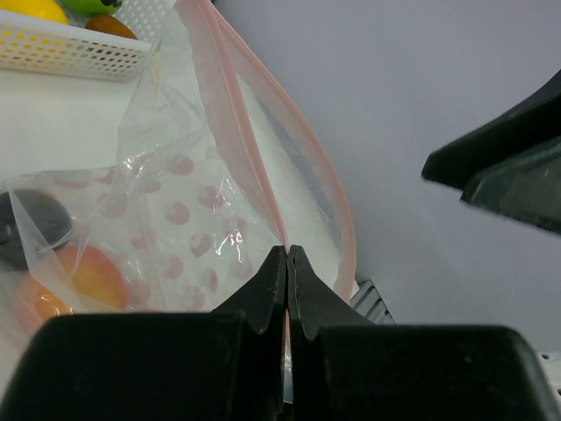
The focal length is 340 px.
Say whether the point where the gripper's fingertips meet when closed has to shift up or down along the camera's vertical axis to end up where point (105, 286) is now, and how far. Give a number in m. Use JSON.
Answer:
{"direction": "down", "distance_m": 0.058}

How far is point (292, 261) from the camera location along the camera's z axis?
0.407ft

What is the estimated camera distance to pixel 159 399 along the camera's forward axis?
0.096ft

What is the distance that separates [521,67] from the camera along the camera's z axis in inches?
19.83

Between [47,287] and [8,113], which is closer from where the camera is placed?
[47,287]

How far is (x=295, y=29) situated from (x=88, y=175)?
19.76 inches

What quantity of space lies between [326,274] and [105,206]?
388 mm

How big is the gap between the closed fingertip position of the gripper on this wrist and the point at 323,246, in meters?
0.517

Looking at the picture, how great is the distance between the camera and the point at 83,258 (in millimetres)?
346

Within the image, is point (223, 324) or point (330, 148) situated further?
point (330, 148)

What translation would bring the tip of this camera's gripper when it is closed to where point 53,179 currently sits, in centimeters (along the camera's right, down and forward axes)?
(-23.7, -5.1, 19.5)

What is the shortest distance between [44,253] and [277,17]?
0.609m

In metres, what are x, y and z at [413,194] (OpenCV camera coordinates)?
(0.234, -0.031, 0.624)

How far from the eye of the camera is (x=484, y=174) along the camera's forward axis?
128 mm

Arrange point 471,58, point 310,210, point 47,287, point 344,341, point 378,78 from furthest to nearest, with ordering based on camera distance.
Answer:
point 310,210 > point 378,78 > point 471,58 > point 47,287 > point 344,341

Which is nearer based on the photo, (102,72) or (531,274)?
(102,72)

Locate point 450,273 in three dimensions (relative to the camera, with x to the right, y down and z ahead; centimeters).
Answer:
(30.5, 11.4, 62.4)

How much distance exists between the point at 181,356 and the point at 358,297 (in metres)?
0.659

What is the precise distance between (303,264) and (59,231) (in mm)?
322

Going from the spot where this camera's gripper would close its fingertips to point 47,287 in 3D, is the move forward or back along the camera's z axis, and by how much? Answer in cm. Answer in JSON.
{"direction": "forward", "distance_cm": 16.2}

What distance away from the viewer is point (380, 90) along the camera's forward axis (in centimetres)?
61.6

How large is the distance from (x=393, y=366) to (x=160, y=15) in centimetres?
53.4

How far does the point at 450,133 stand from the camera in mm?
571

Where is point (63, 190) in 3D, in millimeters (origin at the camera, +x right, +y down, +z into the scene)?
(-232, -21, 355)

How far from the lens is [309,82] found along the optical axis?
0.683 meters

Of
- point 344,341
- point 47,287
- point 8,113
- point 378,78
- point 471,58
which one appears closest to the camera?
point 344,341

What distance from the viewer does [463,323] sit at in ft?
2.071
